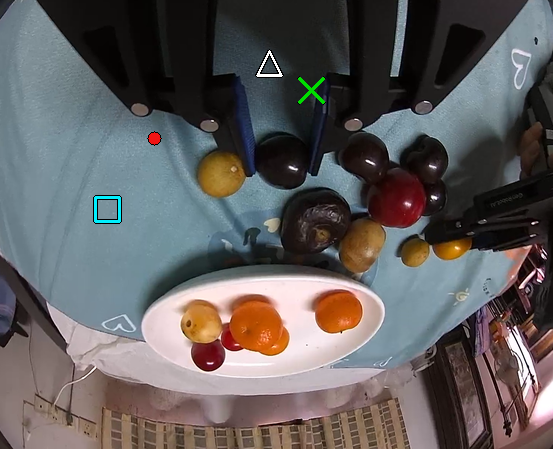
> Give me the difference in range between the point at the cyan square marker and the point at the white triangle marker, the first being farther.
~26 mm
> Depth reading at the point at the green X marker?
~104 mm
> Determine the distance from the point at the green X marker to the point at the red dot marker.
~85 mm
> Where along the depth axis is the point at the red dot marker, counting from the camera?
~104 mm
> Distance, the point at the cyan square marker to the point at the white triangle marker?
~126 mm
